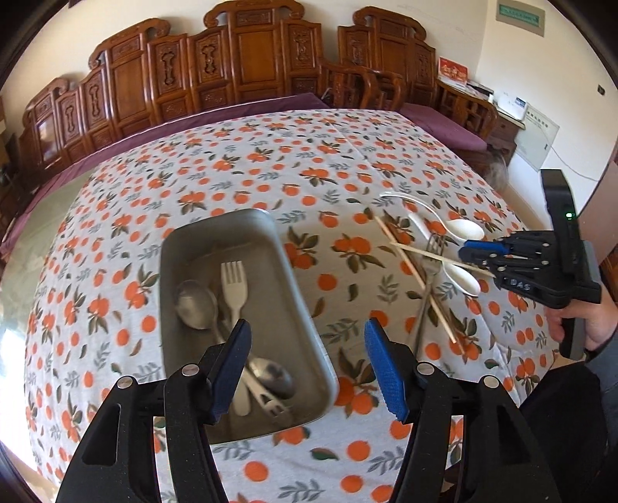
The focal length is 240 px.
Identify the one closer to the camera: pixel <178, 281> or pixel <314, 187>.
pixel <178, 281>
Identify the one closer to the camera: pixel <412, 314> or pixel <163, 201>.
pixel <412, 314>
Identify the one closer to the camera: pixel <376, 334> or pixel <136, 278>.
pixel <376, 334>
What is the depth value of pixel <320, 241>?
about 28.9 cm
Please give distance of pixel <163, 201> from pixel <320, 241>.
about 27.3 cm
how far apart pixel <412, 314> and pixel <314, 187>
about 23.3 cm
